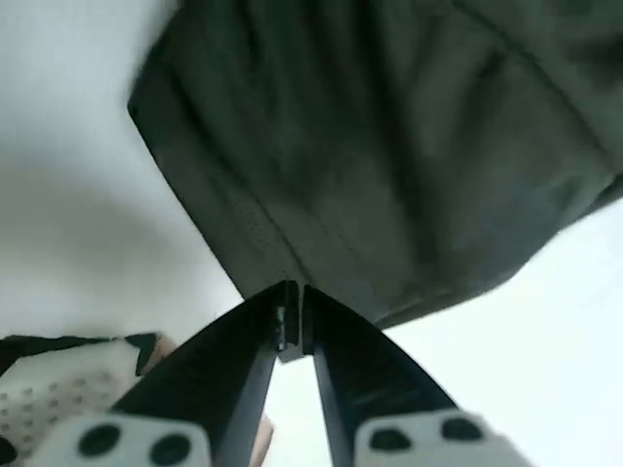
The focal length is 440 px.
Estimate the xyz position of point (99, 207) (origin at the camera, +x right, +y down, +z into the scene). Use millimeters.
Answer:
(-76, -9, 151)

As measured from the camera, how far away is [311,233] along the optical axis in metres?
0.151

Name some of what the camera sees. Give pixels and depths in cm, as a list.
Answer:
- olive shirt (371,146): 13.5 cm

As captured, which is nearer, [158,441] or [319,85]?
[158,441]

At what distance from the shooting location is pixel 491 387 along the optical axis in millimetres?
178

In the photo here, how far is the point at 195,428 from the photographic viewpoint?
0.245ft

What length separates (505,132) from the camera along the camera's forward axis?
0.403ft

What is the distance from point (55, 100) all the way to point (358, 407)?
12.8cm

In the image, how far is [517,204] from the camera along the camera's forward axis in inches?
5.20

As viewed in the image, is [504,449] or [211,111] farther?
[211,111]

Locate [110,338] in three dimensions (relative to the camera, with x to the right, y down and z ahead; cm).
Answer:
(-8.2, 4.1, 17.1)

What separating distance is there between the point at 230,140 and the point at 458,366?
122 millimetres

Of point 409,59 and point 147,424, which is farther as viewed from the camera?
point 409,59

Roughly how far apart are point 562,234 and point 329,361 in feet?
0.329

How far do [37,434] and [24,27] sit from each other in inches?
5.90

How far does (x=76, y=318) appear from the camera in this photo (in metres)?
0.168

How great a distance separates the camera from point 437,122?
0.126 metres

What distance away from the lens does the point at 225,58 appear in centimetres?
12.2
